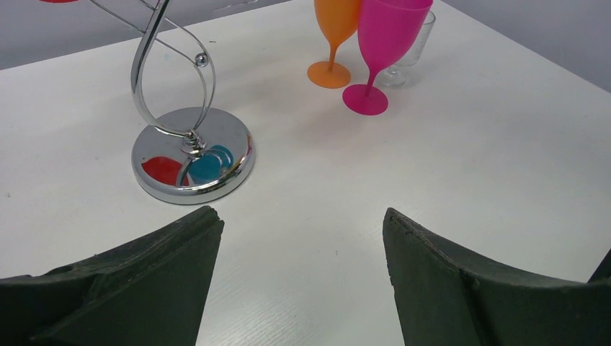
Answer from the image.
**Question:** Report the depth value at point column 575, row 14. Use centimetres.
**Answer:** 60.0 cm

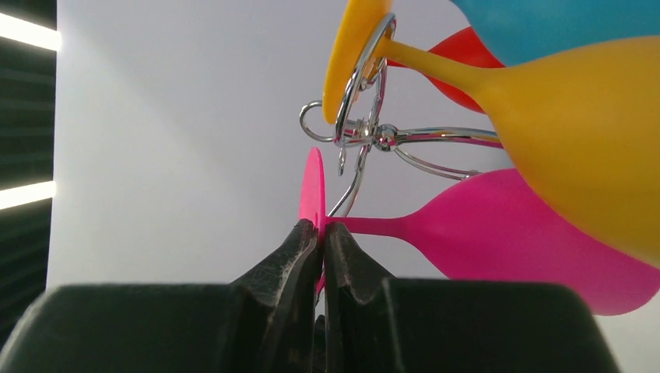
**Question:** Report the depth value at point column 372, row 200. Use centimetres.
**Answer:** 68.2 cm

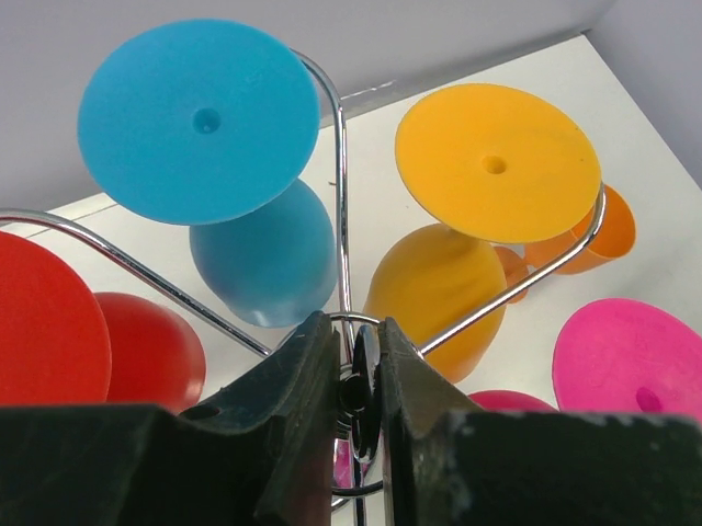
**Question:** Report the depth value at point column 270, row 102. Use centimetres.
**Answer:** 15.9 cm

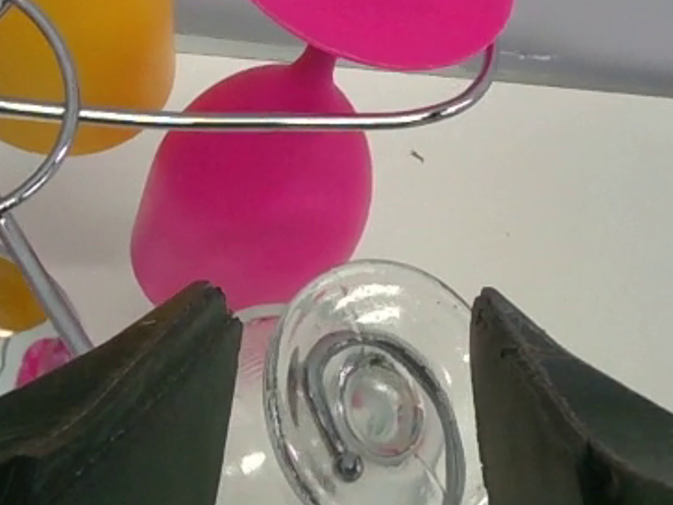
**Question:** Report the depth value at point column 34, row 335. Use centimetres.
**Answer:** 45.1 cm

